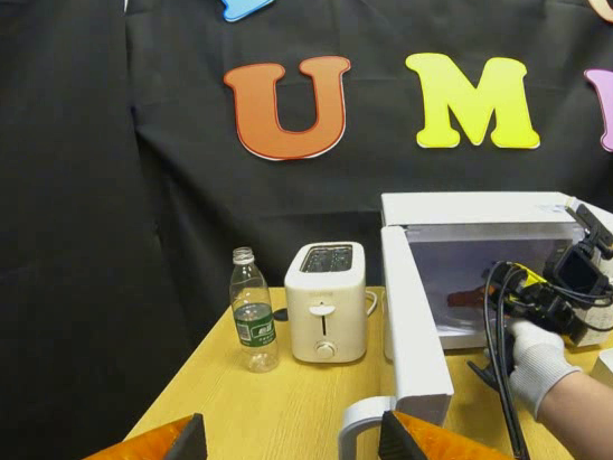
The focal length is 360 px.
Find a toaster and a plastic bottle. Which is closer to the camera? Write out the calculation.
Toaster: at (327, 268), depth ≈ 56.0 cm
Plastic bottle: at (252, 307), depth ≈ 50.4 cm
Compare the depths: 50.4 < 56.0
Closer to the camera: plastic bottle
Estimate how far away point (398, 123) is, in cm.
78.7
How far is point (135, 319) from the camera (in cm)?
81.9
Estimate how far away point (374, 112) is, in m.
0.782
